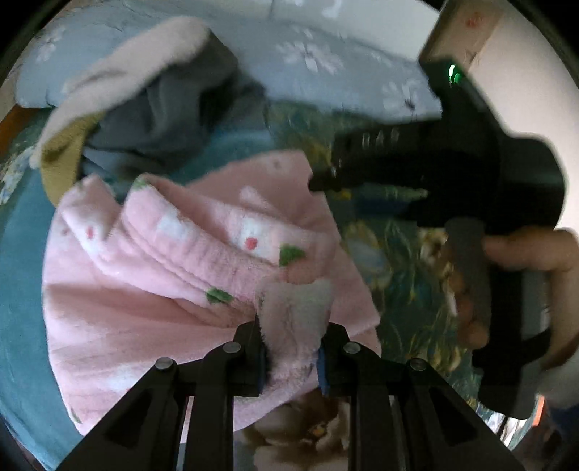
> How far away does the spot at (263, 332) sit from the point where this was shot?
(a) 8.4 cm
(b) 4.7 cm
a
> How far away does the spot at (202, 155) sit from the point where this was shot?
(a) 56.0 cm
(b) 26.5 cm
b
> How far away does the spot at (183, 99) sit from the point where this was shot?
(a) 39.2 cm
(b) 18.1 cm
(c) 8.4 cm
b
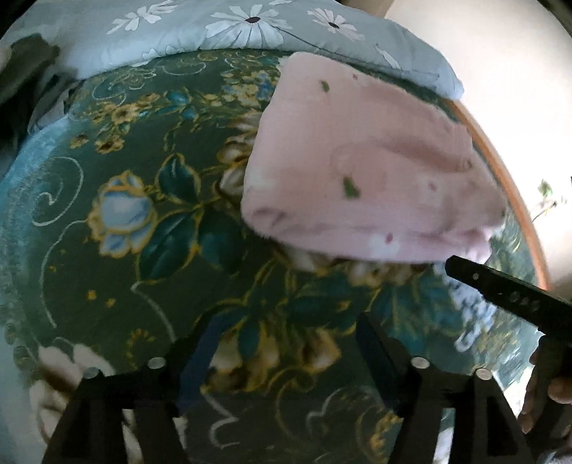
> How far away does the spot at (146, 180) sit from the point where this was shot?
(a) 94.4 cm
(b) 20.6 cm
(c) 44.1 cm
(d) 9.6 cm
b
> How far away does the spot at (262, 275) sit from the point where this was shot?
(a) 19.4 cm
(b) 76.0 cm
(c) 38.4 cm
a
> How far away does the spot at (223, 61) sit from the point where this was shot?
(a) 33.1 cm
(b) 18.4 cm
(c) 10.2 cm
a
